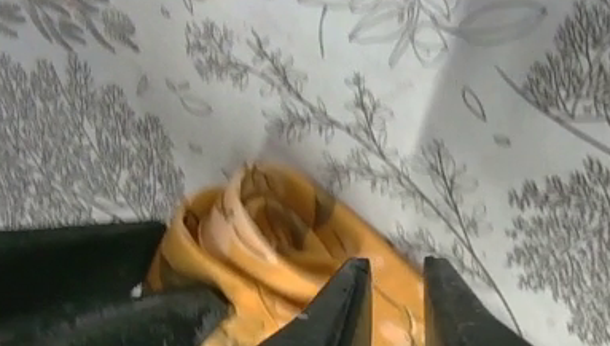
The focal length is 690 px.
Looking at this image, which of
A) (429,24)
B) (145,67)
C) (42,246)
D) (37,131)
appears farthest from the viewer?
(37,131)

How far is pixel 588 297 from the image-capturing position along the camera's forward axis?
0.163 meters

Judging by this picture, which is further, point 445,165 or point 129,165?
point 129,165

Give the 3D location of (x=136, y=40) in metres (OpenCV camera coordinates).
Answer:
(-0.050, -0.039, 0.216)

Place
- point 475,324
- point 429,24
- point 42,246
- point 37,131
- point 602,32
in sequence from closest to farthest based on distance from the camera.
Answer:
point 475,324 → point 602,32 → point 429,24 → point 42,246 → point 37,131

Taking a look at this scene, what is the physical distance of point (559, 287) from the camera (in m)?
0.167

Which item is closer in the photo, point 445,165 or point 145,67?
point 445,165

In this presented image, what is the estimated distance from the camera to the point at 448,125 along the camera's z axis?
0.553ft

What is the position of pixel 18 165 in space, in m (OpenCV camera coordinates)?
(-0.104, -0.003, 0.270)

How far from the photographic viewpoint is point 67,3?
0.226m

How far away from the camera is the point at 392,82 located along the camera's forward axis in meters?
0.173

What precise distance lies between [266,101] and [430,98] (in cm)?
5.0

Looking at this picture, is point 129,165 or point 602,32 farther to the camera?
point 129,165

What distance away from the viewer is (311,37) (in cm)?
18.2

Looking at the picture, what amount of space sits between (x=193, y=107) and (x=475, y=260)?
0.095m

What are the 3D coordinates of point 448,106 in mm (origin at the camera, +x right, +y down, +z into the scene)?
(35, -16, 167)

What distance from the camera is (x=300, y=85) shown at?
0.620ft

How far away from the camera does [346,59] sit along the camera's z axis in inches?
7.02

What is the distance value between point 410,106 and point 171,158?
0.087 metres

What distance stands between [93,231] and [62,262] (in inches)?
0.42

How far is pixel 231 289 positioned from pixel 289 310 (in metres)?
0.016

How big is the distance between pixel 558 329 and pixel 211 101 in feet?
0.383

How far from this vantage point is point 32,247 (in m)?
0.184
